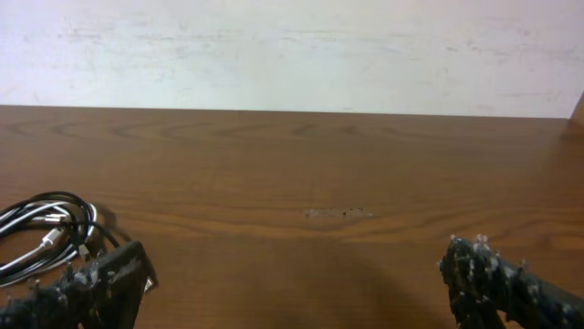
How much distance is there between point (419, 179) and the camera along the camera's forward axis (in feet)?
1.35

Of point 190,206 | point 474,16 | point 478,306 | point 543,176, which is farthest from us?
point 474,16

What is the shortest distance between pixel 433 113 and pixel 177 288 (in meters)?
0.56

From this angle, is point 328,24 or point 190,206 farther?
point 328,24

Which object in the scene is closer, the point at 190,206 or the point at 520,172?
the point at 190,206

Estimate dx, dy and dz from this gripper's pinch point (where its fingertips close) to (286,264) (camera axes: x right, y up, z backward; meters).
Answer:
(-0.002, -0.065, -0.197)

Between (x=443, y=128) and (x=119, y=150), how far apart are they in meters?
0.56

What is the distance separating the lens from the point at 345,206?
0.36 metres

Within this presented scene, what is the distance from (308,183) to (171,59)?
1.234 feet

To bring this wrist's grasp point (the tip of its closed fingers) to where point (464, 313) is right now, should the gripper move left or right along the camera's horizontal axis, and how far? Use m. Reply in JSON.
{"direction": "right", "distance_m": 0.051}

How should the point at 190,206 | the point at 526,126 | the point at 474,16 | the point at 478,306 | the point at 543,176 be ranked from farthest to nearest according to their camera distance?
the point at 526,126, the point at 474,16, the point at 543,176, the point at 190,206, the point at 478,306

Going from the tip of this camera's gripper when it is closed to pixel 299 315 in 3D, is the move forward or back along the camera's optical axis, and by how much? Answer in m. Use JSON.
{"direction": "forward", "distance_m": 0.153}

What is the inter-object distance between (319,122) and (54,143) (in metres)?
0.46

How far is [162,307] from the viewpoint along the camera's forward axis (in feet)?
0.83

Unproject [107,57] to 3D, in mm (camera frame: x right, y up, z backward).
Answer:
(-352, 205, -568)

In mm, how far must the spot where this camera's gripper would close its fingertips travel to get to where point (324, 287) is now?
195

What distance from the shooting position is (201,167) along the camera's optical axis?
433 millimetres

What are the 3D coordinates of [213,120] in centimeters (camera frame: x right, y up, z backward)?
(-14.5, 8.3, -57.1)

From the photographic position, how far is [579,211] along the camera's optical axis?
1.168 ft

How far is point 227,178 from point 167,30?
324 mm

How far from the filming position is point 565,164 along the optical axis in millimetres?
447

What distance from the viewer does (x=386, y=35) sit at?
53.4cm

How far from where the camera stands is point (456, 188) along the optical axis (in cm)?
39.4

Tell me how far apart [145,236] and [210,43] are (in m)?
0.38

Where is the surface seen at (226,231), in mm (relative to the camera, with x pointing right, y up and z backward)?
(-69, -76, -328)

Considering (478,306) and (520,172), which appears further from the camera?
(520,172)

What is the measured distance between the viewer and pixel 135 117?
1.904 ft
